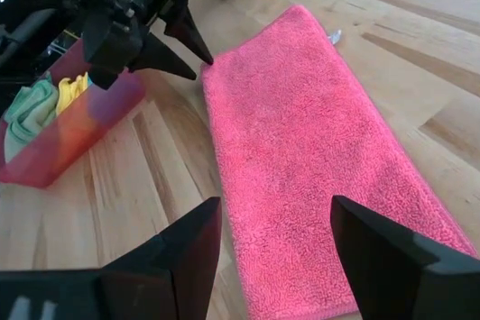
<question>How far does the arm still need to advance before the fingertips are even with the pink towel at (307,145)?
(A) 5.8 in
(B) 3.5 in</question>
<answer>(A) 5.8 in</answer>
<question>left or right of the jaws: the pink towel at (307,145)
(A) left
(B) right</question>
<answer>(B) right</answer>
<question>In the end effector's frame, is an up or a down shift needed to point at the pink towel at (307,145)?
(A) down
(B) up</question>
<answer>(A) down</answer>
